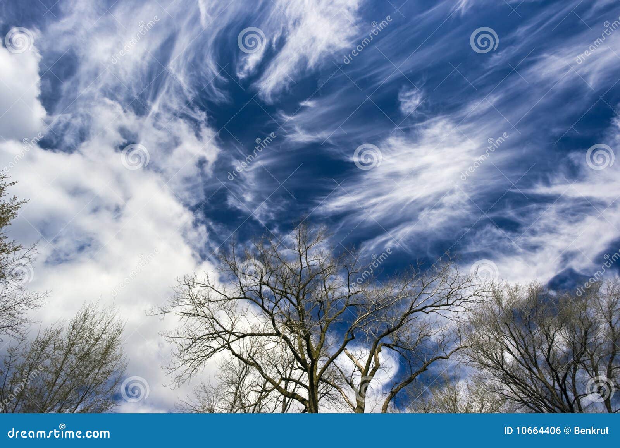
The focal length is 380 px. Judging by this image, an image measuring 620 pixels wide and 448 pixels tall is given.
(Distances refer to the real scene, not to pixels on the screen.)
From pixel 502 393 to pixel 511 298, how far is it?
5448 mm

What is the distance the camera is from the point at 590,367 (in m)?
21.0

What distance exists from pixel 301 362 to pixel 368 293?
12.3 ft

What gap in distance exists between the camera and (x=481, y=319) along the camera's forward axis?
75.3 feet

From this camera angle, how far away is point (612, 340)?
2070cm

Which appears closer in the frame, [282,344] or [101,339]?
[282,344]

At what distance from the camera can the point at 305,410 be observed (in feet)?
50.0

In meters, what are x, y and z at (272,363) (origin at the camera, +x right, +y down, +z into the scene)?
(-1.52, 5.65, 15.49)

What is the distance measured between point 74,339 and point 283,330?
41.0 ft

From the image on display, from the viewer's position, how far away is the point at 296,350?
15.0 meters

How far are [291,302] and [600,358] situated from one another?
59.1ft

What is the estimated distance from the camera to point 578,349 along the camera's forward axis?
69.3 ft

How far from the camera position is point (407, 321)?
49.4 feet

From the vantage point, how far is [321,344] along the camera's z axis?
47.8 ft

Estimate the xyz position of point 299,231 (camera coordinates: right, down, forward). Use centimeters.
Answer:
(-42, 32, 1570)

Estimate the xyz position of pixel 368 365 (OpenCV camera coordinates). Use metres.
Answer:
(2.32, 5.59, 15.09)

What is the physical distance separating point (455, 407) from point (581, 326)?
1181 cm

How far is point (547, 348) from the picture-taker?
71.2ft

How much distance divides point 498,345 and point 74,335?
2333cm

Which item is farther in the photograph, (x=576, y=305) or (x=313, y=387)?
(x=576, y=305)

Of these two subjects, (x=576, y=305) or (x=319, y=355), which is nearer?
(x=319, y=355)
